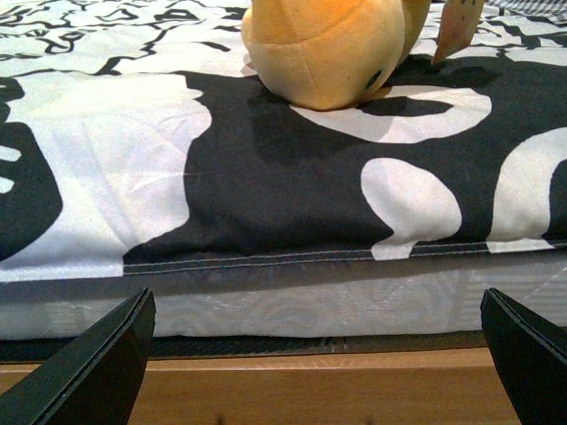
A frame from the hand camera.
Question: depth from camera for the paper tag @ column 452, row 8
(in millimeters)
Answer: About 289 millimeters

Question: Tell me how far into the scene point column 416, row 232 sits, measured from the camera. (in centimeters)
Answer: About 19.1 centimeters

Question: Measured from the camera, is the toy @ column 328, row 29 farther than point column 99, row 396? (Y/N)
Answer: Y

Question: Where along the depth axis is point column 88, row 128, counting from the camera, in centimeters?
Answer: About 21.9 centimeters

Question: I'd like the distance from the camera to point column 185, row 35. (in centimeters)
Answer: About 52.6 centimeters

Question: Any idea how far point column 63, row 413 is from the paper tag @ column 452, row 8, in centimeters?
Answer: About 33.0 centimeters

